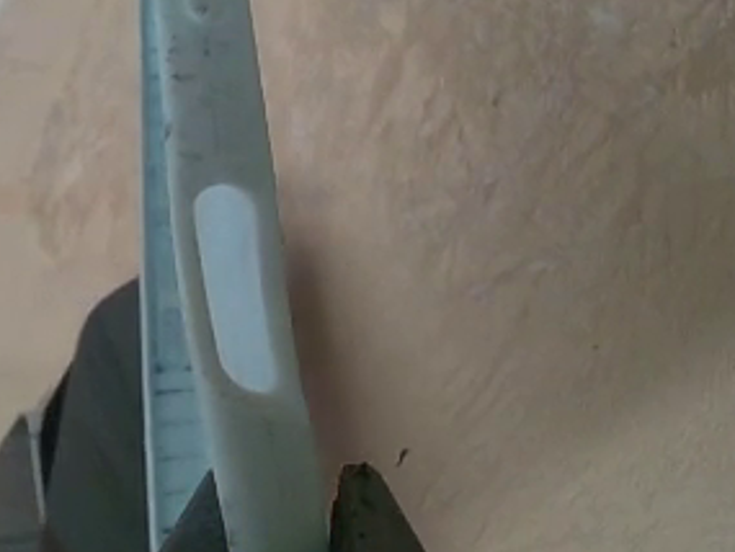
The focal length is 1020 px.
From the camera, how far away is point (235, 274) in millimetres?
89

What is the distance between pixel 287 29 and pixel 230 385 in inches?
8.47

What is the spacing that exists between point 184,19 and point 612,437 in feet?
0.379

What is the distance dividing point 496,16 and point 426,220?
0.153 feet

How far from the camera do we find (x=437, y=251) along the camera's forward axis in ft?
0.736

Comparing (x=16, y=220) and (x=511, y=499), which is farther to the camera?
(x=16, y=220)

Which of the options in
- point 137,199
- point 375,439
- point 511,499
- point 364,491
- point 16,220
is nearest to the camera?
point 364,491

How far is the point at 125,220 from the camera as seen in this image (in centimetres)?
36.3

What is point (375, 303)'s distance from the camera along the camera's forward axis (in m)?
0.240

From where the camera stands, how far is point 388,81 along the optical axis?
0.799ft

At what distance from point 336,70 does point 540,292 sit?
0.095 m

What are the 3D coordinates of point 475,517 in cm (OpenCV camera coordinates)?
(2.1, 4.7, 20.8)

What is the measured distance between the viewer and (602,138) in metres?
0.190

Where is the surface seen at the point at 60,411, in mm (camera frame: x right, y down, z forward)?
(-112, 49, 368)

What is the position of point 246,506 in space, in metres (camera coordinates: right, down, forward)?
(-0.010, 0.018, 0.081)

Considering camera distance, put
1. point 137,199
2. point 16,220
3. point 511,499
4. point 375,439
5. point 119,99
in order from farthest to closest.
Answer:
point 16,220 → point 119,99 → point 137,199 → point 375,439 → point 511,499

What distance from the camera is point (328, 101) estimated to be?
26.4cm

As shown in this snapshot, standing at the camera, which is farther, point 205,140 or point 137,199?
point 137,199

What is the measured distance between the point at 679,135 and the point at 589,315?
3.6 centimetres

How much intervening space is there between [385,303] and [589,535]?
73mm

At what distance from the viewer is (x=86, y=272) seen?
38.8cm

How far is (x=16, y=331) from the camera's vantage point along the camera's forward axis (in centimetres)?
44.6
